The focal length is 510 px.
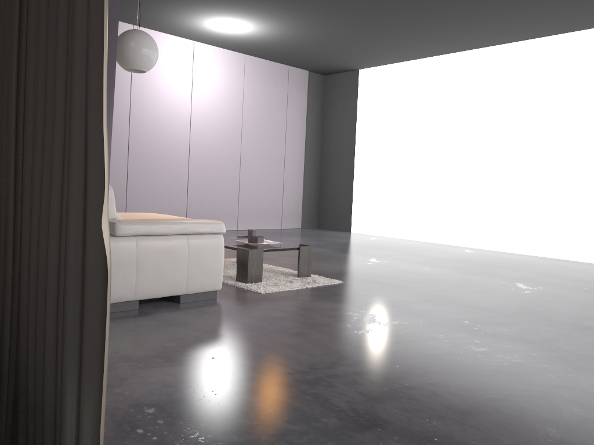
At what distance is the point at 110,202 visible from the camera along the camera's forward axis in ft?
10.5

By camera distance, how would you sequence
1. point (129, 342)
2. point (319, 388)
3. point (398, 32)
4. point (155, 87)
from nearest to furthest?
point (319, 388)
point (129, 342)
point (398, 32)
point (155, 87)

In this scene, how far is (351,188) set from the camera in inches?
375

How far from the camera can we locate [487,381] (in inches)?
86.0

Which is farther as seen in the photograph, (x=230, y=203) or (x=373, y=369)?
(x=230, y=203)

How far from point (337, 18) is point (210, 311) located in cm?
474

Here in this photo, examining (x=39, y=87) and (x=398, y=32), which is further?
(x=398, y=32)

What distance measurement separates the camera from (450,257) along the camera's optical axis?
6.42m

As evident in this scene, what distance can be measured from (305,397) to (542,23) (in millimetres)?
6227

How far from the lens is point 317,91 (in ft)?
32.7

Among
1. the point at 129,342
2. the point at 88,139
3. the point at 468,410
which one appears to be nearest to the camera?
the point at 88,139

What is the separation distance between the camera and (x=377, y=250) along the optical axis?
6.86m

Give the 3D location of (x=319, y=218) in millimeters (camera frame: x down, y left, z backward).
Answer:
(414, -440, -10123)

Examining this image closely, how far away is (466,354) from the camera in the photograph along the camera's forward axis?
2.55 meters

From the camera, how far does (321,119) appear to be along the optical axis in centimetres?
1007

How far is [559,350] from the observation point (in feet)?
8.79

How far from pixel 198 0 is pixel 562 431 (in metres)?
5.90

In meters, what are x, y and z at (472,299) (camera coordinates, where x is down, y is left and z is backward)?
(0.78, -1.32, -3.88)

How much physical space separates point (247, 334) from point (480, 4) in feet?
16.4

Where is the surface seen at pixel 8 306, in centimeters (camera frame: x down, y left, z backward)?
(30, 80, -142)

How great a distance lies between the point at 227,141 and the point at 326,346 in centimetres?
636

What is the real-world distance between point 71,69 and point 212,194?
24.3 ft

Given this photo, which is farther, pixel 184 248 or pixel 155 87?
pixel 155 87
